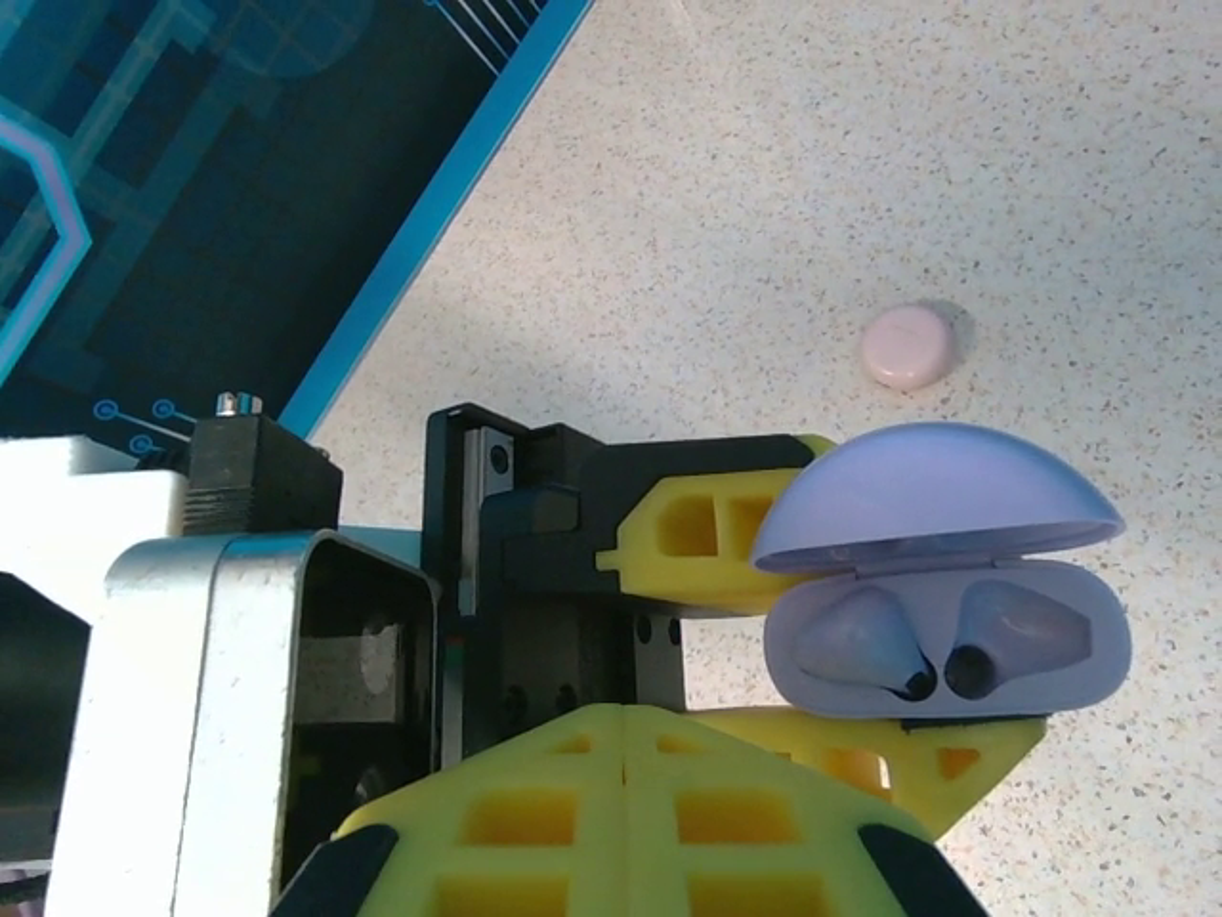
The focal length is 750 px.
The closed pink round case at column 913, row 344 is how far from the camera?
Around 407 mm.
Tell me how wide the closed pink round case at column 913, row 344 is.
I'd say 47 mm.
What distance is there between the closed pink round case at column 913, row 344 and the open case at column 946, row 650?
I'd say 338 mm.
